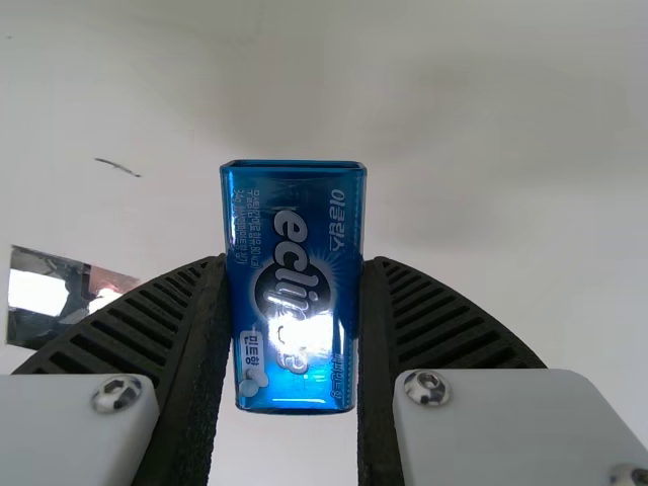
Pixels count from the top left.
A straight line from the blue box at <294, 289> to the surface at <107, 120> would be 0.148 metres long.
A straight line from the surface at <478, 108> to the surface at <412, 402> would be 0.159 metres long.
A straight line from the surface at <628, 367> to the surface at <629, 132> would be 0.121 metres long.
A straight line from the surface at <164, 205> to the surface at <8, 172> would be 0.083 metres long.
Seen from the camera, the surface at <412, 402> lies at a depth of 0.061 metres.
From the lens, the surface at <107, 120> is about 0.193 metres away.
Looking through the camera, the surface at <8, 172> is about 0.203 metres away.
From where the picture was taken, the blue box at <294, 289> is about 0.108 metres away.
